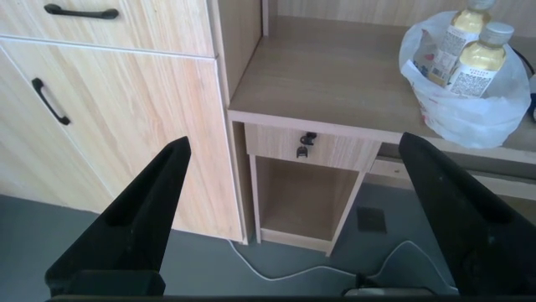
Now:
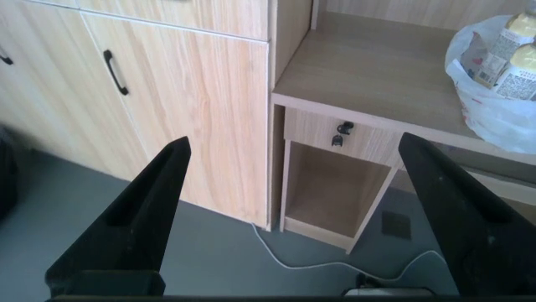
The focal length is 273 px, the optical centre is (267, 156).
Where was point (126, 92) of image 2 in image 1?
[67, 122]
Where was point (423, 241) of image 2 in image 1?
[398, 232]
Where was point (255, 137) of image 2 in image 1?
[217, 156]
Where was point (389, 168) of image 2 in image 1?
[358, 172]
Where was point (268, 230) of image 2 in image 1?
[245, 243]
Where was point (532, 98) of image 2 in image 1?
[483, 95]
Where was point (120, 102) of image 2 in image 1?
[62, 133]
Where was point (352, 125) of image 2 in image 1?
[315, 135]
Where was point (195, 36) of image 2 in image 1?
[135, 57]
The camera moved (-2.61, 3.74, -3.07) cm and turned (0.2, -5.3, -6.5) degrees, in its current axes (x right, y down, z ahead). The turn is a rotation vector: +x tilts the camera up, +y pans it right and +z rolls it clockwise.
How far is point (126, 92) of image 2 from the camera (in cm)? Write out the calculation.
In image 1: (67, 122)
Lens distortion: small
Corrected for the turn = (67, 122) rotated by (-0.2, 5.3, 6.5) degrees = (108, 105)
Shift in x = 108 - 126 = -18 px
Pixels from centre = 108 - 267 = -159 px
Depth = (focal length * move right - pixels from centre * move ahead) / shift = (273 * (-2.61) - (-159) * (-3.07)) / (-18) = (-712.53 - 488.13) / (-18) = -1200.66 / (-18) = 66.7 cm
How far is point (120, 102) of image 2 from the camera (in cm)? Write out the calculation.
In image 1: (62, 133)
Lens distortion: small
Corrected for the turn = (62, 133) rotated by (-0.2, 5.3, 6.5) degrees = (103, 115)
Shift in x = 103 - 120 = -17 px
Pixels from centre = 103 - 267 = -164 px
Depth = (focal length * move right - pixels from centre * move ahead) / shift = (273 * (-2.61) - (-164) * (-3.07)) / (-17) = (-712.53 - 503.48) / (-17) = -1216.01 / (-17) = 71.5 cm
